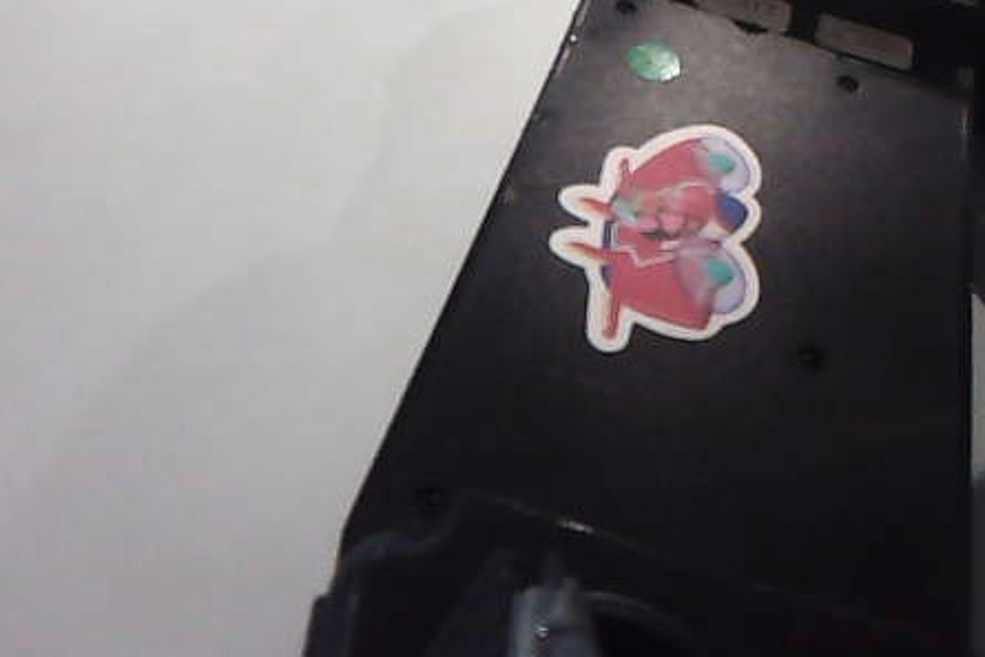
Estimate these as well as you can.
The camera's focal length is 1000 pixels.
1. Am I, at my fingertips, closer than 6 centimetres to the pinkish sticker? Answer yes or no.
no
